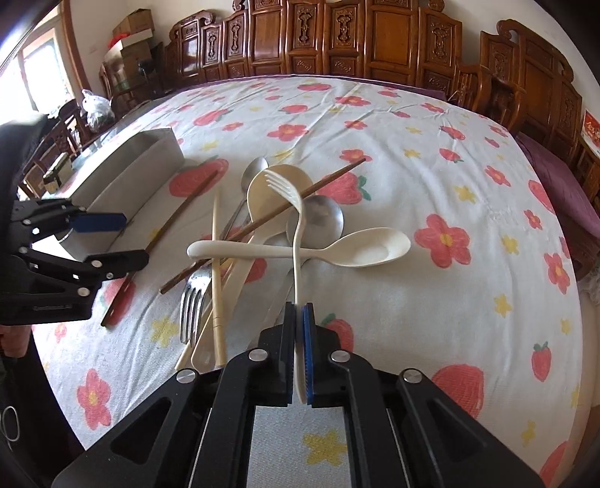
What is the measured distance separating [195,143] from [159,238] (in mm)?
196

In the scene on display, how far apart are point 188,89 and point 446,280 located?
5.922ft

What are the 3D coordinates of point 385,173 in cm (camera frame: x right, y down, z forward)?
(9.1, -8.4, 22.1)

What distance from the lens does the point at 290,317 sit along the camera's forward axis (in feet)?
0.352

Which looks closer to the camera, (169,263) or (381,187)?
(169,263)

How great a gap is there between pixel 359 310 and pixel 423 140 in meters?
0.267

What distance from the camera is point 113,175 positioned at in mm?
260

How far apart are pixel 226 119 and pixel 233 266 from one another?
336 millimetres

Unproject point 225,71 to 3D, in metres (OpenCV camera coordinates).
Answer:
(-0.489, -1.211, 1.133)

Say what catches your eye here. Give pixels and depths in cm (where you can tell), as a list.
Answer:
- purple cushion (555, 176)
- brown chopstick (263, 222): 17.1 cm
- metal spoon (323, 220): 17.3 cm
- white plastic fork (296, 225)
- pale chopstick (216, 278): 13.7 cm
- white plastic spoon (360, 250): 16.7 cm

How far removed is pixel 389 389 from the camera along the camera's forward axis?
0.064 meters

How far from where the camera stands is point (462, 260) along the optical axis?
154 millimetres

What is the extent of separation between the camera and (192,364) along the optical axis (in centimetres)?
12.5

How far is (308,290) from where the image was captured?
0.154 meters

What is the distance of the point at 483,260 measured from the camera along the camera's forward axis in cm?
15.1

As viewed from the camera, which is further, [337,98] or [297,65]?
[297,65]

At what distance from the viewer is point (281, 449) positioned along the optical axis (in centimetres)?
9.6

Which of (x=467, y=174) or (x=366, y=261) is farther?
(x=467, y=174)
